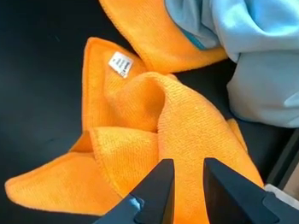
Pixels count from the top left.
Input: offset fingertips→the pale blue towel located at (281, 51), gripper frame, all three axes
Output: 72 millimeters to the right, 36 millimeters up and 116 millimeters forward.
